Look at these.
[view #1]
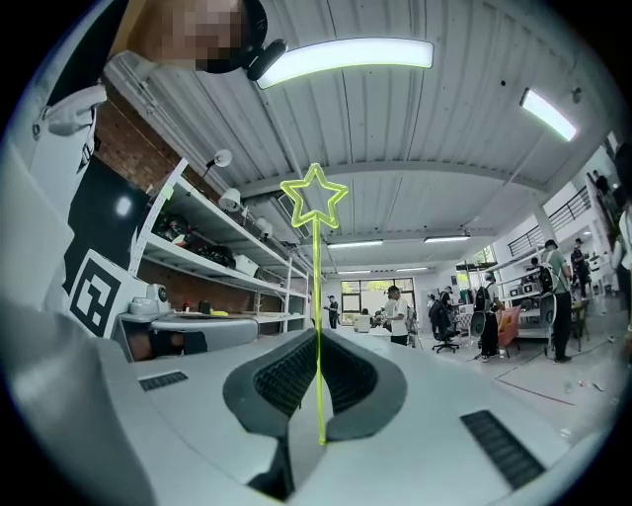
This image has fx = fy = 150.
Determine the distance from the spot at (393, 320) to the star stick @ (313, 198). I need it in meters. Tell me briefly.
Looks like 2.53 m.

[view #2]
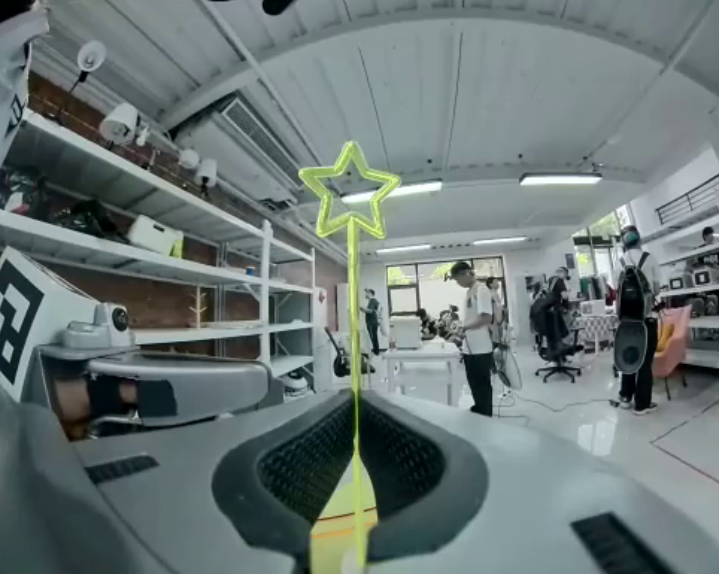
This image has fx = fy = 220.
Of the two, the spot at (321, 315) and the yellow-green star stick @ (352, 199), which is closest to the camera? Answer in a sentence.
That would be the yellow-green star stick @ (352, 199).

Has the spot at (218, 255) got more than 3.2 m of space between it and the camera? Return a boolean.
false

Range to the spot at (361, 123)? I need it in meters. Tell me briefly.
Estimated at 1.94 m.

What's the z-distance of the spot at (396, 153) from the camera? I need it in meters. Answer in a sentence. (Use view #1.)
I'd say 1.61 m.

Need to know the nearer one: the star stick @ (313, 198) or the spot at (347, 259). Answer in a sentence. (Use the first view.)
That's the star stick @ (313, 198).

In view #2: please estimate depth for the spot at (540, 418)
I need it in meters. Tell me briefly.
1.79 m.

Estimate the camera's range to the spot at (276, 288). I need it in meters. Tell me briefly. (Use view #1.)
Approximately 2.13 m.

